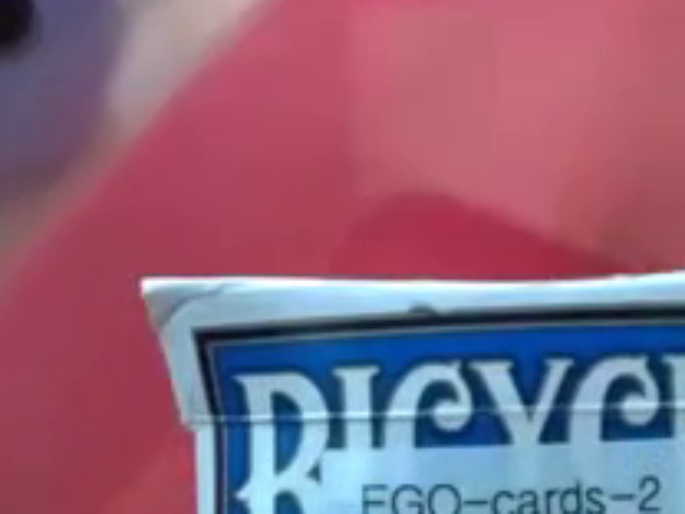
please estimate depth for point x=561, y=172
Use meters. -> approximately 0.236 meters
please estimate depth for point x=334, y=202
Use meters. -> approximately 0.248 meters
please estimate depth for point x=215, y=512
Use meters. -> approximately 0.090 meters
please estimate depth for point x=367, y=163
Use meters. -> approximately 0.250 meters
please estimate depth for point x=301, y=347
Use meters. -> approximately 0.089 meters
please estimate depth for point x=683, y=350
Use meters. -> approximately 0.082 meters
